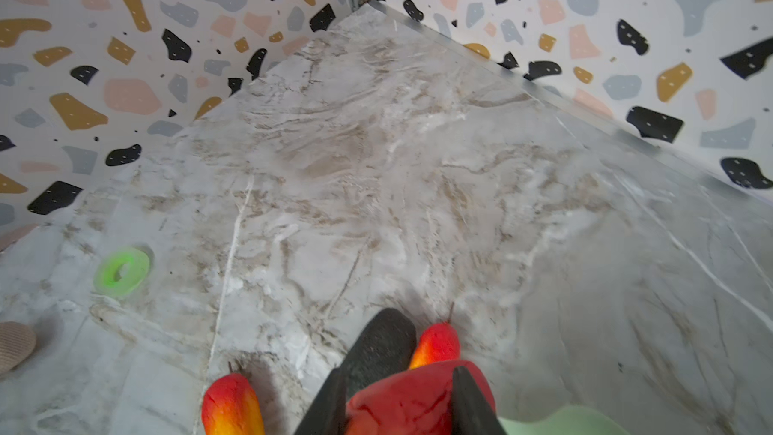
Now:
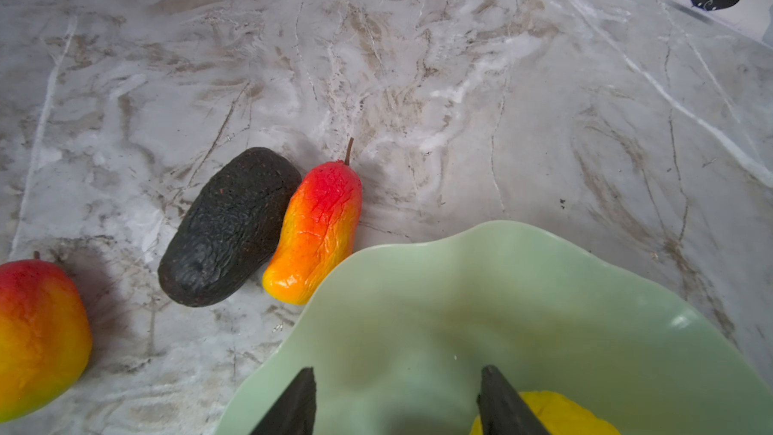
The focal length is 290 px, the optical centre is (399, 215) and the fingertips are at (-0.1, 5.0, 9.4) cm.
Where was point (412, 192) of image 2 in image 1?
[494, 342]
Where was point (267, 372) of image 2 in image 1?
out of view
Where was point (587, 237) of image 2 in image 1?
[644, 404]
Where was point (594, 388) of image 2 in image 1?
out of view
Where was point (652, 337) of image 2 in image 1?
out of view
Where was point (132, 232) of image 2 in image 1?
[289, 352]
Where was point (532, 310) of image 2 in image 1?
out of view
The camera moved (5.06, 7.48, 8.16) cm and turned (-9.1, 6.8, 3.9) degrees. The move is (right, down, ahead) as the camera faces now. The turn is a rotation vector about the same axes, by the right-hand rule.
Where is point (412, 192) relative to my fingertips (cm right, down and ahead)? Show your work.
Match in image 1: (494, 342)
Lens distortion: small, but non-square pixels can throw off triangulation
Depth by eye ≈ 20.3 cm
Right of the camera = (x - centre x) × depth / focal length = (412 - 399) × 20.3 / 290 = 0.9 cm
Down from the camera = (y - centre y) × depth / focal length = (192 - 215) × 20.3 / 290 = -1.6 cm
From the fingertips = (right, down, depth) - fingertips = (0.9, -1.6, 20.3) - (-0.1, 5.0, 9.4) = (1.0, -6.6, 10.9) cm
Would the fingertips close on that exact spot? no
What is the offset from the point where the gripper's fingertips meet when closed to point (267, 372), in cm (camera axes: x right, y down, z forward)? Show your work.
Match in image 1: out of view, so can't triangulate
Depth by eye ≈ 11.1 cm
Right of the camera ≈ -5.0 cm
Down from the camera ≈ 5.6 cm
From the fingertips = (right, down, depth) - fingertips = (-5.0, 5.6, 11.1) - (-0.1, 5.0, 9.4) = (-4.9, 0.6, 1.7) cm
Would the fingertips close on that exact spot? maybe
